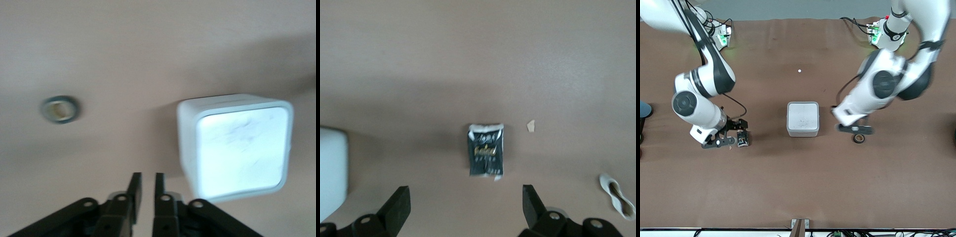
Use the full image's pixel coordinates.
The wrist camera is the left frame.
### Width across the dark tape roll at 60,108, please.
7.0 centimetres.

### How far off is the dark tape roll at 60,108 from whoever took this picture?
34.0 centimetres.

